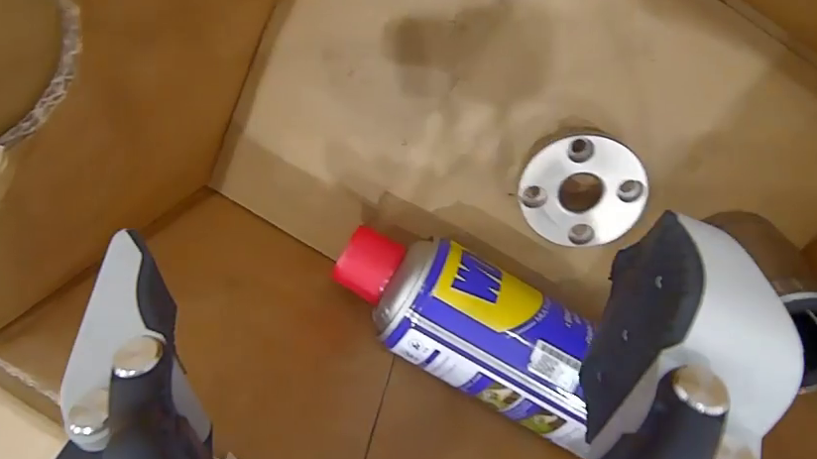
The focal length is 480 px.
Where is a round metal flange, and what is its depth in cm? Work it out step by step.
Position in the image: (583, 185)
Opposite edges: (518, 189), (647, 189)
Apparent size = 647 − 518 = 129 px
Physical size ≈ 6.2 cm
Distance from the camera = focal length × physical size ÷ apparent size = 480 × 6.2 ÷ 129 = 23.1 cm
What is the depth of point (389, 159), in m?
0.260
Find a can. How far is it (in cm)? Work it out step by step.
Position in the image: (451, 313)
Opposite edges: (447, 382), (509, 274)
Apparent size = √((509 − 447)² + (382 − 274)²) = 125 px
Physical size ≈ 6.2 cm
Distance from the camera = focal length × physical size ÷ apparent size = 480 × 6.2 ÷ 125 = 23.8 cm
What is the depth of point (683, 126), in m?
0.220
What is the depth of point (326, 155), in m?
0.268
